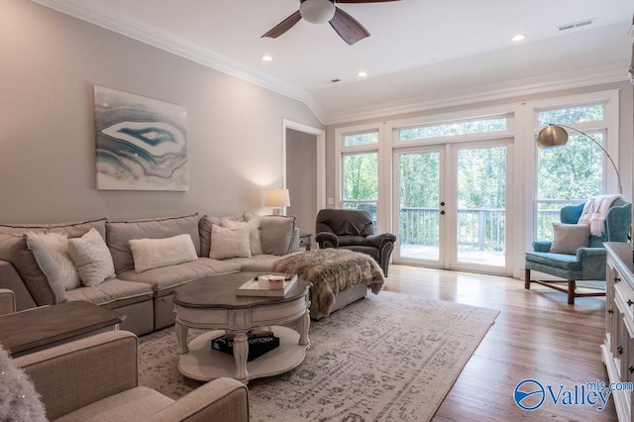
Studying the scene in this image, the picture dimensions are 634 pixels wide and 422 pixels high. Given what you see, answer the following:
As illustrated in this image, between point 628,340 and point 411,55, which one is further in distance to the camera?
point 411,55

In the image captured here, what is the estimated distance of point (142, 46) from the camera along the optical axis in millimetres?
3746

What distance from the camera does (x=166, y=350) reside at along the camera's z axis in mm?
2607

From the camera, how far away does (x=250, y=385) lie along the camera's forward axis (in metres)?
2.13

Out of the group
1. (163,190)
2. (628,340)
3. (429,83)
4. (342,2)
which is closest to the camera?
(628,340)

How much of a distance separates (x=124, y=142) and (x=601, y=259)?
5037mm

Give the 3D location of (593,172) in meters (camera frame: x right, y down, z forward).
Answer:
(3.48, -0.48, 4.43)

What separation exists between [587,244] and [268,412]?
4.01 meters

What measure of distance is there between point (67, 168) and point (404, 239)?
4809 mm

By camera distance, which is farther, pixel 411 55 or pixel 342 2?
pixel 411 55

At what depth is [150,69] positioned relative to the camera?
12.6 ft

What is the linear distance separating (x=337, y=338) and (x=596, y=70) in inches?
178

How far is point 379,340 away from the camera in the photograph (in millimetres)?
2797

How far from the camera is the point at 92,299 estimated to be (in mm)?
2482

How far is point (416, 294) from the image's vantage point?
4.14 meters

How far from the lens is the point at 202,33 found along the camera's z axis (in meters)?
3.88

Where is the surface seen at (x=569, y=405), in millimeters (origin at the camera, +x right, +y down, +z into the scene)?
(1396, 1078, 1950)

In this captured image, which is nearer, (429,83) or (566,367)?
(566,367)

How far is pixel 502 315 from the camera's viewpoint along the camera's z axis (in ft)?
11.2

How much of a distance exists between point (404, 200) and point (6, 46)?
5.24m

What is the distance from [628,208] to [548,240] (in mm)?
1119

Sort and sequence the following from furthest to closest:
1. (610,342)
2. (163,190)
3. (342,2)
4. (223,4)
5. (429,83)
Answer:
1. (429,83)
2. (163,190)
3. (223,4)
4. (342,2)
5. (610,342)

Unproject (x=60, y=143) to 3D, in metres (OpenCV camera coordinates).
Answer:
(-2.28, -0.61, 3.14)
